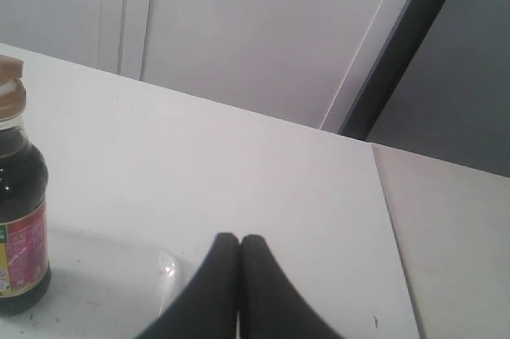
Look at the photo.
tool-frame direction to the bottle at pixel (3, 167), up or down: Down
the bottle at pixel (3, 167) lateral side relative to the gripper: Left
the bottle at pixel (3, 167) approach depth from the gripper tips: 18 centimeters
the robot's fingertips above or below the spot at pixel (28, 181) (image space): Below
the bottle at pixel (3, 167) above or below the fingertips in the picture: Above
